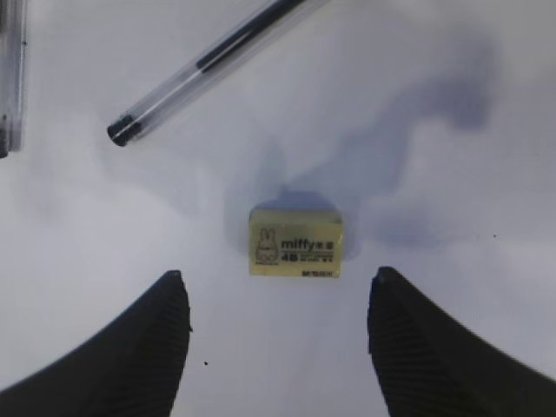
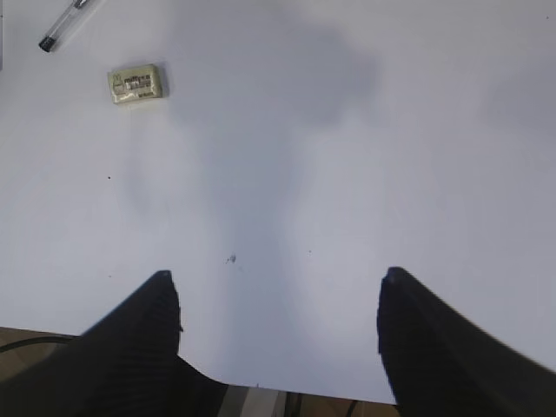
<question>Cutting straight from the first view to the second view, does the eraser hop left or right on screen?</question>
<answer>left</answer>
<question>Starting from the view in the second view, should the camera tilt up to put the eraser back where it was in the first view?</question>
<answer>yes</answer>
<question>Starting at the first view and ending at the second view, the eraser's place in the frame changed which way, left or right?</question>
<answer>left</answer>
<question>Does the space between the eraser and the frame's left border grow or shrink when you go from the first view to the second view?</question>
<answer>shrink</answer>
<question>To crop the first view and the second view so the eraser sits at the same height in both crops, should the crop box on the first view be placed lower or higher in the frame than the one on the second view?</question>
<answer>lower</answer>
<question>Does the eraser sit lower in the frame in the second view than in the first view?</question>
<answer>no</answer>
